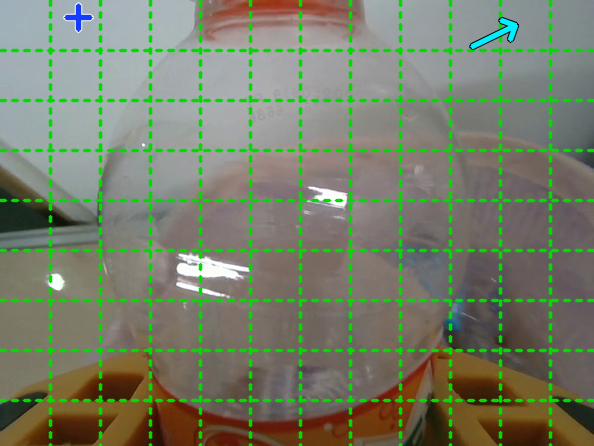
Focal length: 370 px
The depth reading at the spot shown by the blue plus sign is 42.6 centimetres.
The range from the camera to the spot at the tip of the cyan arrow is 38.8 centimetres.
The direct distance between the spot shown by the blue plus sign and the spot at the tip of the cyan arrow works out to 49.4 centimetres.
